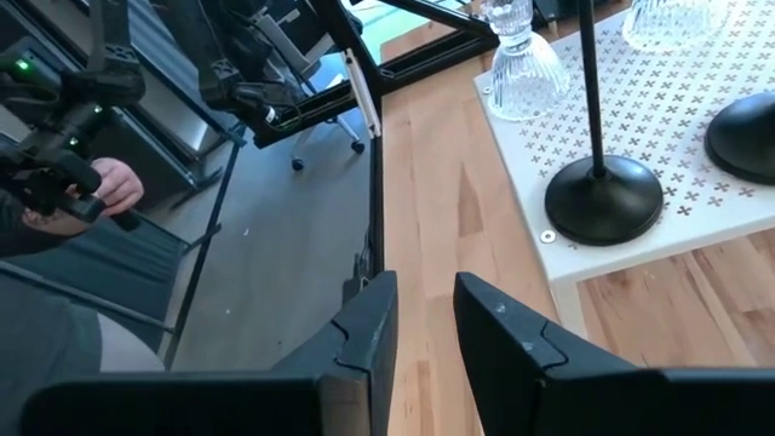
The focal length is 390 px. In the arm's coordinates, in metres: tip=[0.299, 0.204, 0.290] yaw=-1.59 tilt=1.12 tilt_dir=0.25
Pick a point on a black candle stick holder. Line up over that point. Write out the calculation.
Black candle stick holder: at (603, 199)
Where the gripper would land: below the image
Offset right in the image ≈ 0.063 m
Offset up in the image ≈ 0.105 m
Image right, in the arm's axes = (cos(yaw), sin(yaw)) = (cos(-1.59), sin(-1.59)) = (-0.019, -1.000)
Image up, in the arm's axes = (-sin(yaw), cos(yaw)) = (1.000, -0.019)
Move = offset right · image right + offset up · image up = 0.063 · (-0.019, -1.000) + 0.105 · (1.000, -0.019) = (0.104, -0.065) m
New position = tip + move = (0.299, 0.204) + (0.104, -0.065) = (0.403, 0.139) m
Length of the move = √(0.104² + (-0.065)²) = 0.123 m
Lined up to begin with (within 0.02 m)? 0.123 ≥ 0.02, so no
